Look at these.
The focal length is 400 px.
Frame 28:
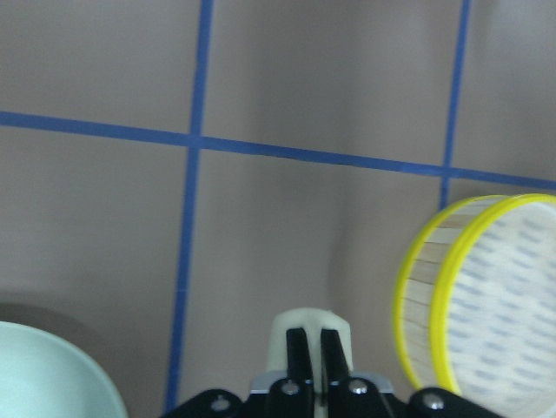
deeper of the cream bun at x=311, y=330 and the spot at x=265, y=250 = The spot at x=265, y=250.
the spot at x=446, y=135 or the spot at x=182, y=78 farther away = The spot at x=446, y=135.
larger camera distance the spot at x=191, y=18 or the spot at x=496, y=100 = The spot at x=496, y=100.
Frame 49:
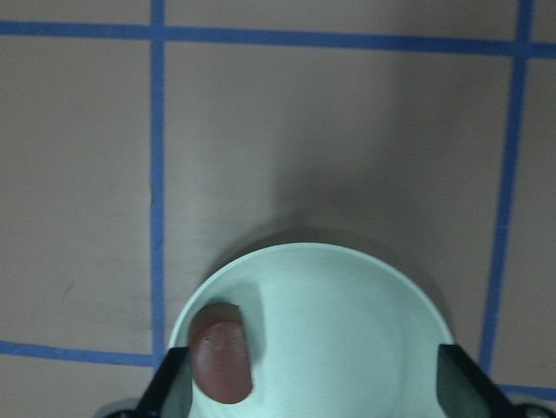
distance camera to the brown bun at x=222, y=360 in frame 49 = 25.8 centimetres.
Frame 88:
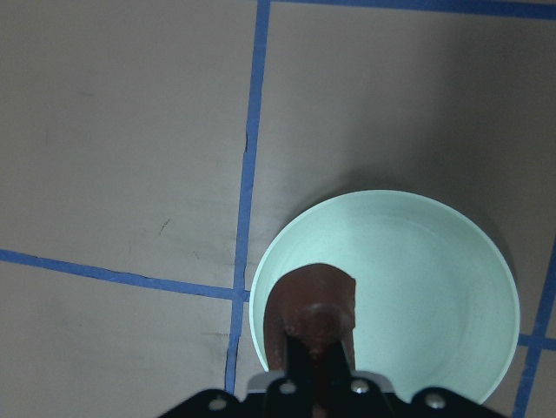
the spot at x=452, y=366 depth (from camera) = 31.9 centimetres.
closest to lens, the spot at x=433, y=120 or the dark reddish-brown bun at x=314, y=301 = The dark reddish-brown bun at x=314, y=301.
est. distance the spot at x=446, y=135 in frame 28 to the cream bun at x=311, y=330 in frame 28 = 29.9 centimetres.
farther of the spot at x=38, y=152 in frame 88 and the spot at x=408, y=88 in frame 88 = The spot at x=38, y=152 in frame 88.
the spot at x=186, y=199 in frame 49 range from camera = 28.8 centimetres.
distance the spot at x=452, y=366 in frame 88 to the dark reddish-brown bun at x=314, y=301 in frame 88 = 23.5 centimetres.
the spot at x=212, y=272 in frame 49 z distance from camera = 29.5 centimetres.
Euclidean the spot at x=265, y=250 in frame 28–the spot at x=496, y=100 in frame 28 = 28.5 centimetres.
